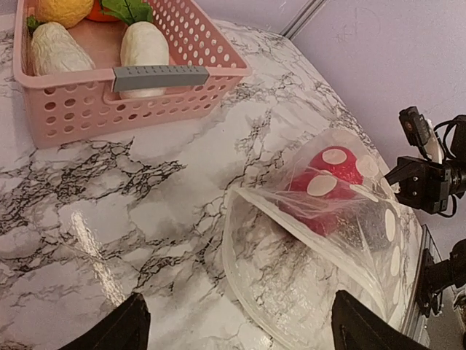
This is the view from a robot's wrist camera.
Question: If the yellow fruit at <67, 12> were reflected across the gripper in the camera view, which side of the gripper would it end up on, right or left?
Answer: right

Question: After flipping this image so left swaps with right, is the yellow fruit at <67, 12> on the left or right?
Answer: right

Question: From the camera's view, if a tape measure were pulled out from the grey handle to reach the gripper, which way would it extend, right or left?
Answer: right

Question: If the grey handle were moved to the opposite side of the gripper, would it then be to the left of the gripper from the camera's view?
Answer: no

